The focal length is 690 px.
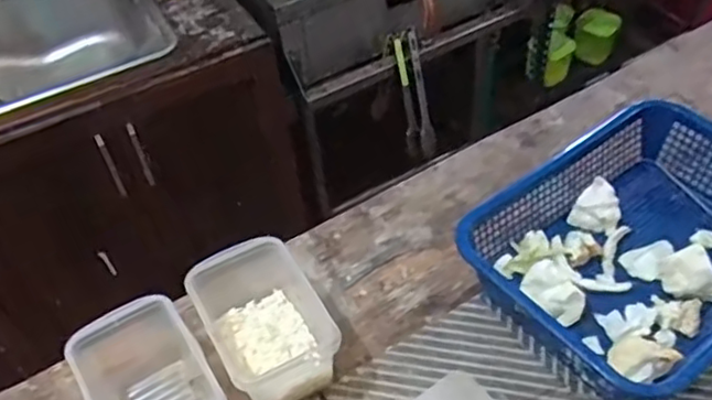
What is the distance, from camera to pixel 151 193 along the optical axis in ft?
4.499

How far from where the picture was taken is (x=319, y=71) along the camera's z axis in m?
1.432

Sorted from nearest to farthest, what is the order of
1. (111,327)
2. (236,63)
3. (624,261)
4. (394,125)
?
(111,327) → (624,261) → (236,63) → (394,125)

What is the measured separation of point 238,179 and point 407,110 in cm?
38.6

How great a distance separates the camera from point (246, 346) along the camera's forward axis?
67.0cm

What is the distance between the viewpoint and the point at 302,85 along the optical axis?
143.2 centimetres

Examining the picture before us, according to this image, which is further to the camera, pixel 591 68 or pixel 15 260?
pixel 591 68

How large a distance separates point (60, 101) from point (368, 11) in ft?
2.001

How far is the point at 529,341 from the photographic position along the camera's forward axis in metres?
0.691

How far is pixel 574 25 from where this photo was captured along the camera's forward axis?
169.1 cm

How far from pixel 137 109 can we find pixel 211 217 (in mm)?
289

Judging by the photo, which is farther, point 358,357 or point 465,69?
point 465,69

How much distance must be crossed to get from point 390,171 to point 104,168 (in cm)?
60.2

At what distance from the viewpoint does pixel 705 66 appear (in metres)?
0.977

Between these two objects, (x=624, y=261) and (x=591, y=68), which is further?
(x=591, y=68)

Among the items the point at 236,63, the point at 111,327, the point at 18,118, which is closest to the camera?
the point at 111,327

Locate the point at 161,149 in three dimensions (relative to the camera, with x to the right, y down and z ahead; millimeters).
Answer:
(-373, -96, 1340)

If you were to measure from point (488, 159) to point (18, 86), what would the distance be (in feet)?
3.846

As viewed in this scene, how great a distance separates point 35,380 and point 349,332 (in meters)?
0.339

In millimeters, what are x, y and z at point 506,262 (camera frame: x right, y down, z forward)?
(163, 68, 740)

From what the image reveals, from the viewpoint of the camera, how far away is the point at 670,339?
669mm

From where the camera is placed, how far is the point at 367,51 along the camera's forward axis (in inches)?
57.21

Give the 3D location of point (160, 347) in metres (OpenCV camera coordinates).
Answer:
(-0.207, 0.157, 0.726)
